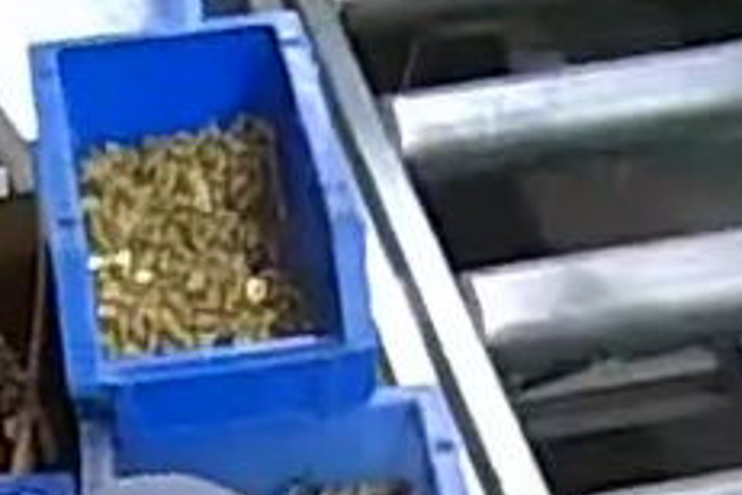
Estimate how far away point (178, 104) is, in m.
0.63
